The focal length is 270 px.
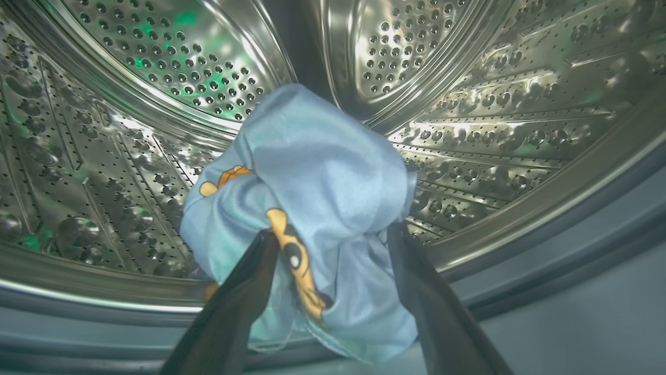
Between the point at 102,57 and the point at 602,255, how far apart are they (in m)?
0.458

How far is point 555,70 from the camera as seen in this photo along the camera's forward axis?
234 millimetres

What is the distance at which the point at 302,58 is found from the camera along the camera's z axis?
317 mm

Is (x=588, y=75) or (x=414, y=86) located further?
(x=414, y=86)

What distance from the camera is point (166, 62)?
326 mm

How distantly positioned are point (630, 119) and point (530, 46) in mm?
197

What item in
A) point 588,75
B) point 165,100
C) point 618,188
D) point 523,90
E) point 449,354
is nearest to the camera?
point 449,354

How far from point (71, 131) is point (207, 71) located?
15.5 centimetres

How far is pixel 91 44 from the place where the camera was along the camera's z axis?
0.296m

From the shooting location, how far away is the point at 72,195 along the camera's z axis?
235mm

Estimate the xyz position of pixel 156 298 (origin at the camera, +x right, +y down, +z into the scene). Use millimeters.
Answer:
(-94, 59, 148)

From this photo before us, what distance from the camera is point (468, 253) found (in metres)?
0.146

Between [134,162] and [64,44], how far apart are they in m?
0.147

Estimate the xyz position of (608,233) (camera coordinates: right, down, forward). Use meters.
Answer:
(0.110, 0.019, 0.104)

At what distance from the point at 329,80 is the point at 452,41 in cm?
16.2

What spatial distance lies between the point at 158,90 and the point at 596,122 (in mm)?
454

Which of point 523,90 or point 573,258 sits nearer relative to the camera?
point 573,258

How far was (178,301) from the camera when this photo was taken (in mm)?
151

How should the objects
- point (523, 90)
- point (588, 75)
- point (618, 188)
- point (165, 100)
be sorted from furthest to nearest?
1. point (165, 100)
2. point (523, 90)
3. point (588, 75)
4. point (618, 188)

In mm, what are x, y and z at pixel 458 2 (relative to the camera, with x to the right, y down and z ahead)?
(146, -215, 305)

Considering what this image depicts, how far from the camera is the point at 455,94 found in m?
0.338

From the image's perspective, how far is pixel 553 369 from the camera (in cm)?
9.9

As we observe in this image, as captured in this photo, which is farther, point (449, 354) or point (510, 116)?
point (510, 116)
